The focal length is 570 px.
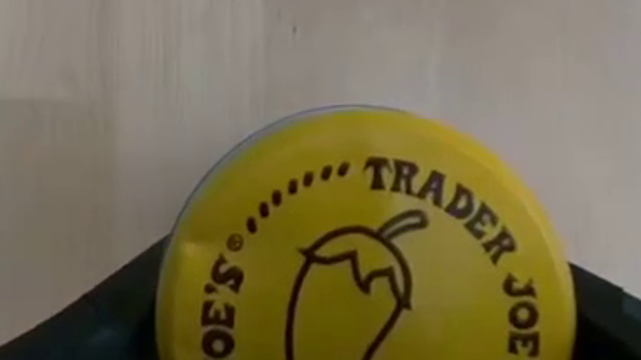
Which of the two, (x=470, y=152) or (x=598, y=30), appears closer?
(x=470, y=152)

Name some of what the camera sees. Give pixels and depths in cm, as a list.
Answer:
- yellow-lidded jar (364, 287): 6.1 cm

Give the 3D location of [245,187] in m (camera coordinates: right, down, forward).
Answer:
(-0.008, 0.001, 0.062)

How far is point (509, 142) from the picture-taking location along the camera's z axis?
0.175 meters

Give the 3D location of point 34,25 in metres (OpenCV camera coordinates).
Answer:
(-0.088, -0.047, 0.164)

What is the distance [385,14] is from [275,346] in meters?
0.132

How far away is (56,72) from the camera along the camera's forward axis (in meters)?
0.164

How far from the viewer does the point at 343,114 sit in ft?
0.209

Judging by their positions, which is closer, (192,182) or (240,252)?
(240,252)

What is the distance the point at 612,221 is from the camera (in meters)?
0.177

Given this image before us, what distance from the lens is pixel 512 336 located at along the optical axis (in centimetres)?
6.4

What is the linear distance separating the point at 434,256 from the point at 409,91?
116mm

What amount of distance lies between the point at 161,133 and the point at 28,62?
4.7 centimetres

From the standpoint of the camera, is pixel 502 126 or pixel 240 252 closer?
pixel 240 252

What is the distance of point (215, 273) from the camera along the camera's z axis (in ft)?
0.201

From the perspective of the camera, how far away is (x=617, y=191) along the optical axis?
17.7 cm

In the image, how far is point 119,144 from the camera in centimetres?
16.6

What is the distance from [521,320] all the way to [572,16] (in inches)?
5.53
